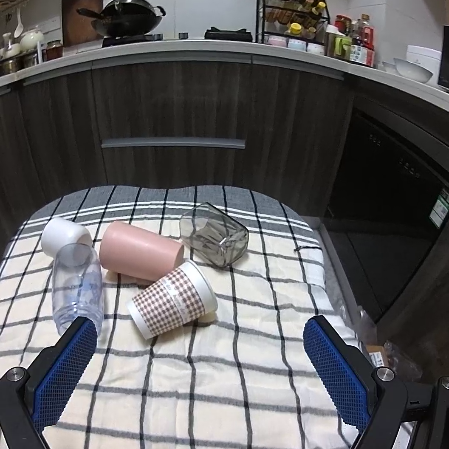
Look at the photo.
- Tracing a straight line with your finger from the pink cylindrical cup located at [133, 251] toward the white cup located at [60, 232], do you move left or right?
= left
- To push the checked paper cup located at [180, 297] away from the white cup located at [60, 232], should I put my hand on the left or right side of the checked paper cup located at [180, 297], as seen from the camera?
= left
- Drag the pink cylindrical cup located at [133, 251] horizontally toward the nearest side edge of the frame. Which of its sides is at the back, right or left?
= right
